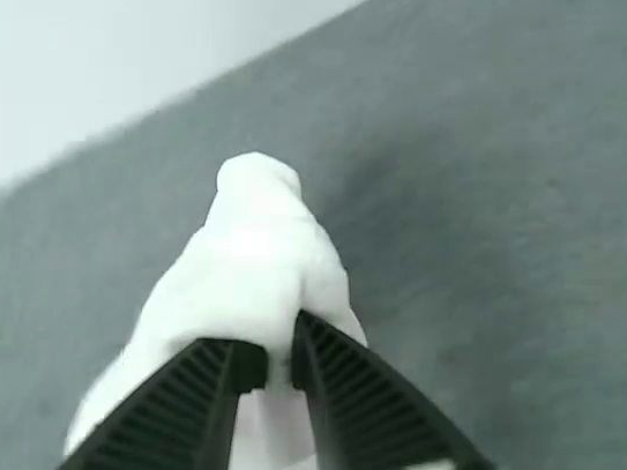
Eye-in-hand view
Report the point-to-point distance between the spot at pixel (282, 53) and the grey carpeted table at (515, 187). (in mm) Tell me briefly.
About 212 millimeters.
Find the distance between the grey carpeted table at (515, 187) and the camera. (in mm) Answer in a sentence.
It's roughly 346 millimeters from the lens.
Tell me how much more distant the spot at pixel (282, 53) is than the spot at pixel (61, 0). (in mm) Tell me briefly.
89 millimeters, approximately.
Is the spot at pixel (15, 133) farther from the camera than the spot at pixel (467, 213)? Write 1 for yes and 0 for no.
1
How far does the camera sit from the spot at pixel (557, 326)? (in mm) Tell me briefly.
Roughly 311 millimeters from the viewpoint.
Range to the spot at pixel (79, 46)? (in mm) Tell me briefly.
Maybe 366 millimeters.
